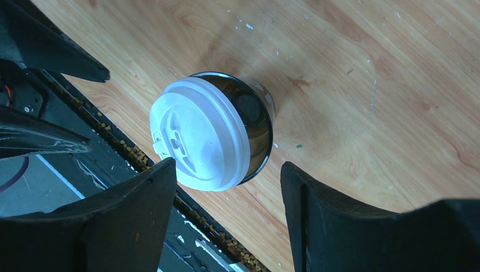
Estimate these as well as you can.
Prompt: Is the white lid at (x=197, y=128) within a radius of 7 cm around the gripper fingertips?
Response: Yes.

